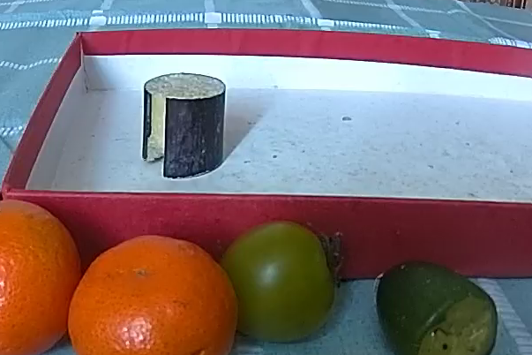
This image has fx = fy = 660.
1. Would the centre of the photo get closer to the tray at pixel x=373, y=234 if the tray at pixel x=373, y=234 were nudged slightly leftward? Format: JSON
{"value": "yes"}
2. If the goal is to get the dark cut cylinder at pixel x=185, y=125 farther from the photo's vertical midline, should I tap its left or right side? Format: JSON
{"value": "right"}
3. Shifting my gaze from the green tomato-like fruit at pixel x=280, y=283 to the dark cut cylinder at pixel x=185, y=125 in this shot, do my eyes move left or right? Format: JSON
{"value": "left"}
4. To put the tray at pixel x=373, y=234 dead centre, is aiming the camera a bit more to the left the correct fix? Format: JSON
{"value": "no"}
